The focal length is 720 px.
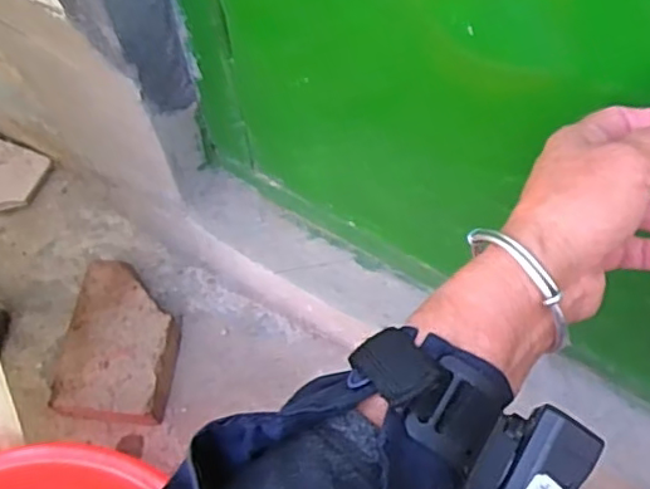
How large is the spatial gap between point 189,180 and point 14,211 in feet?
0.874

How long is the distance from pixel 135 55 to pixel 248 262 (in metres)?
0.261

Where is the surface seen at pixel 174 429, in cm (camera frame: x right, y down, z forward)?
(-15.9, 19.6, 78.5)

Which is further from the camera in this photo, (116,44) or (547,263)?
(116,44)

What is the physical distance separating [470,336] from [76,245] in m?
0.706

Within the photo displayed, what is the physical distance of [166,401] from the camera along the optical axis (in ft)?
2.551

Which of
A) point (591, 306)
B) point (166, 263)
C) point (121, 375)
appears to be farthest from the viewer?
point (166, 263)

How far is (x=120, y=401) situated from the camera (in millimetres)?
744

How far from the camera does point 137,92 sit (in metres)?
0.620

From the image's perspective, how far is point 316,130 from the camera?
0.617 meters

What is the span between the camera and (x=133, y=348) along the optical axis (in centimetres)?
76.6

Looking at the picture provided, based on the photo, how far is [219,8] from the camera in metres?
0.552

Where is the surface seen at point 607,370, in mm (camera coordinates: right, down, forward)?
(265, 118, 659)

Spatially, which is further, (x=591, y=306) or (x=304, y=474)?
(x=591, y=306)

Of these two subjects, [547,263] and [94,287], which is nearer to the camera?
[547,263]

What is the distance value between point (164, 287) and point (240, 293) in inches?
3.72

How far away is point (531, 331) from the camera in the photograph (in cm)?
28.1

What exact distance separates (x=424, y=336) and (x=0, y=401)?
51.8 cm

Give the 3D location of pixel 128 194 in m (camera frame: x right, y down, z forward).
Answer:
(-0.224, -0.058, 0.842)

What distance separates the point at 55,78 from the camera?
0.706 meters

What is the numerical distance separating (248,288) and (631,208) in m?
0.580

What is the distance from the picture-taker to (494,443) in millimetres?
282

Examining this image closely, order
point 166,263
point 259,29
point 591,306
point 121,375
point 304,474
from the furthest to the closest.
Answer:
1. point 166,263
2. point 121,375
3. point 259,29
4. point 591,306
5. point 304,474
